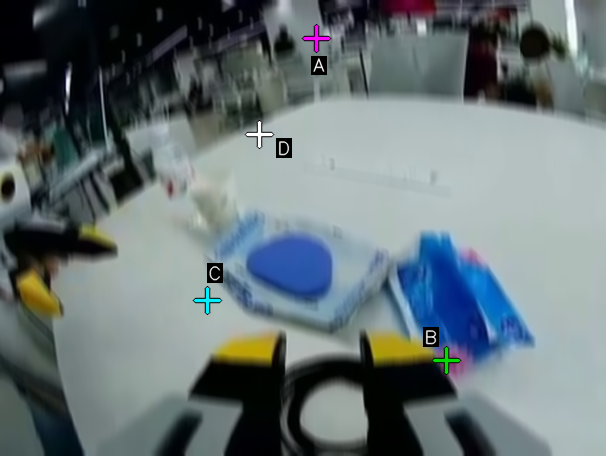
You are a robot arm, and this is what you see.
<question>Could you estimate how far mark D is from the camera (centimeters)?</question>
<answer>85.5 cm.</answer>
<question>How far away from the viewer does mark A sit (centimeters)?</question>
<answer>415.5 cm.</answer>
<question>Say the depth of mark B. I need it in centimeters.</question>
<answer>18.4 cm.</answer>
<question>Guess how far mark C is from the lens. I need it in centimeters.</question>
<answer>31.7 cm.</answer>
